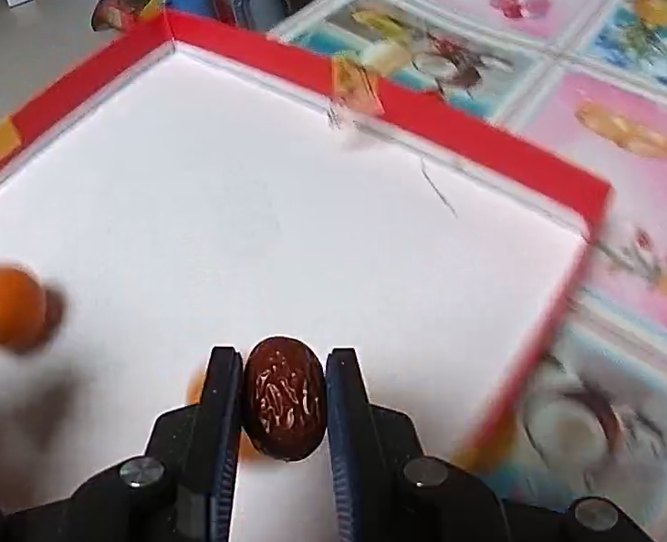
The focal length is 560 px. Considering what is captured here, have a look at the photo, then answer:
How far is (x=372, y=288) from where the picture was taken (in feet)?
0.663

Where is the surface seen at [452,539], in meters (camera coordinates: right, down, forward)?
(0.016, 0.036, 0.068)

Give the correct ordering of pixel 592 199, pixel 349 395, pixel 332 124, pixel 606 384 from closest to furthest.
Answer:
pixel 349 395, pixel 606 384, pixel 592 199, pixel 332 124

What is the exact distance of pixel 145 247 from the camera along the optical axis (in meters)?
0.222

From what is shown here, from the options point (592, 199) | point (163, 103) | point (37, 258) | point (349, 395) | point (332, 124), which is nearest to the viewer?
point (349, 395)

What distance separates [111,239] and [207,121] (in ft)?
0.261

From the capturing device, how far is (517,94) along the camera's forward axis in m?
0.267

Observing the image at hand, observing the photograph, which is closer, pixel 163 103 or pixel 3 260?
pixel 3 260

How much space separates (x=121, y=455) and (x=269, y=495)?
5.2cm

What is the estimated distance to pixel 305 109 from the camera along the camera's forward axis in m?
0.264

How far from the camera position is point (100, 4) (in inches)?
77.83

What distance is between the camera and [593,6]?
311mm

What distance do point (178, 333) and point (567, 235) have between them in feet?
0.496

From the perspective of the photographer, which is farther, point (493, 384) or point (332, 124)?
point (332, 124)

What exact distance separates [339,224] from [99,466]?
0.418ft

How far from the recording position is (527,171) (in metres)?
0.209

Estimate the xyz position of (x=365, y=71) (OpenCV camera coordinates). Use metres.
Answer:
(0.015, -0.085, 0.230)

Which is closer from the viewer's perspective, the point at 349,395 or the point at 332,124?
the point at 349,395

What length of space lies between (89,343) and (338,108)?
0.151 m

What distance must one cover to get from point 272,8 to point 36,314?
5.016 ft

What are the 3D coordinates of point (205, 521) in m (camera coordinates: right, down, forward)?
(-0.017, 0.036, 0.073)

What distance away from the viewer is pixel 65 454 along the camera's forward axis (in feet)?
0.560

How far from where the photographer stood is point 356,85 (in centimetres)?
22.9
